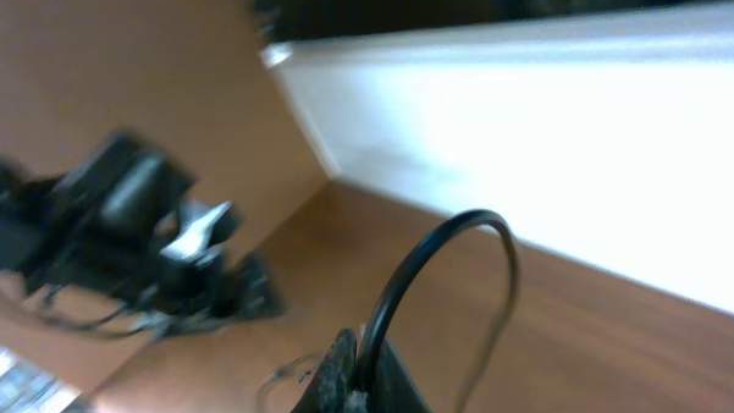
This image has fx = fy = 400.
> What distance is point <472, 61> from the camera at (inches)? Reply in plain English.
In camera coordinates, point <472, 61> has a depth of 22.4 inches.
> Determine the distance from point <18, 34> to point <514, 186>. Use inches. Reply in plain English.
Point <514, 186> lies at a distance from point <18, 34> of about 35.1 inches.
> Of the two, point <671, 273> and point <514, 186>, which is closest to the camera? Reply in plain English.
Looking at point <671, 273> and point <514, 186>, the camera sits closer to point <671, 273>.
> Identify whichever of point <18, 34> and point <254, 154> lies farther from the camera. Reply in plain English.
As for point <18, 34> and point <254, 154>, the farther away is point <254, 154>.
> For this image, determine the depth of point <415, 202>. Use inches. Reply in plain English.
The camera depth at point <415, 202> is 38.0 inches.
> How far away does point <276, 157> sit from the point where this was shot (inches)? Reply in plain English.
In camera coordinates, point <276, 157> has a depth of 41.5 inches.
